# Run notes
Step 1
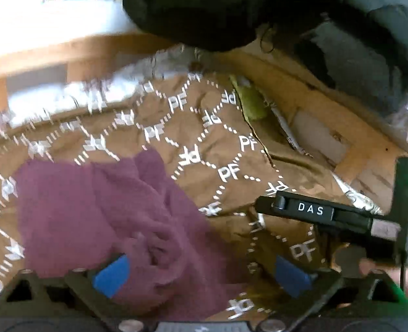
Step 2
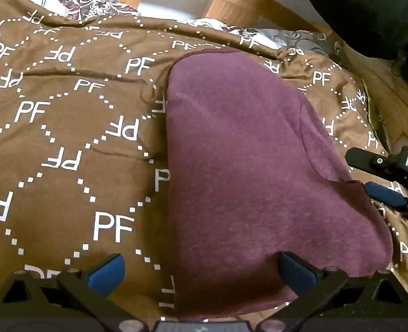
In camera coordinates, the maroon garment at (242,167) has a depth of 16.9 cm.
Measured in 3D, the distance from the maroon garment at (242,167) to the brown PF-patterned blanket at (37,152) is 17.2 cm.
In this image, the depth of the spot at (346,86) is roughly 36.6 cm.
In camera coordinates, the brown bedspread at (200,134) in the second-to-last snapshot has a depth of 39.4 cm.
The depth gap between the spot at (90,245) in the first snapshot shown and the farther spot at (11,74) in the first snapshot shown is 10.3 cm.
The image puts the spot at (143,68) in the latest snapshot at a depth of 27.1 cm.
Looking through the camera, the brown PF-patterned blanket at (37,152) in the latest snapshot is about 17.4 cm away.
